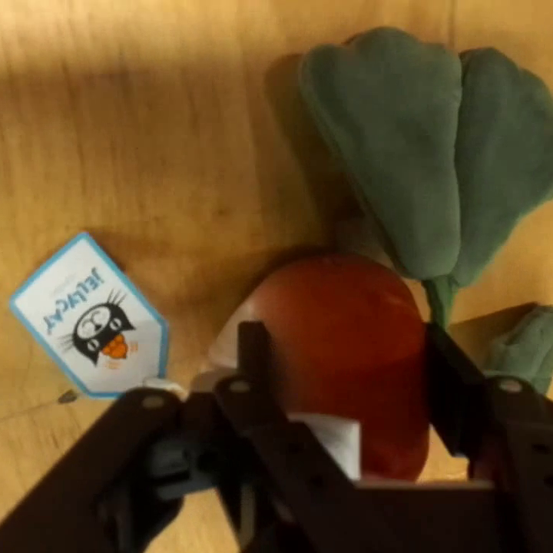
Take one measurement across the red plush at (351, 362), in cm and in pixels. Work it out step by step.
Physical size ≈ 5.9 cm
Endpoints: (244, 300), (426, 406)
Size in pixels = √((426 − 244)² + (406 − 300)²) = 211 px
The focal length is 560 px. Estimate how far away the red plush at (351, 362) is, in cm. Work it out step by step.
Distance from the camera = focal length × physical size / size in pixels = 560 × 5.9 / 211 = 15.7 cm
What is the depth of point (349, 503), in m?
0.082
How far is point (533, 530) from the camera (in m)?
0.076
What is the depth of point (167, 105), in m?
0.164
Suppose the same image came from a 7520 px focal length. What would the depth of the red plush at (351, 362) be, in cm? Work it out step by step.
Distance from the camera = focal length × physical size / size in pixels = 7520 × 5.9 / 211 = 210.3 cm
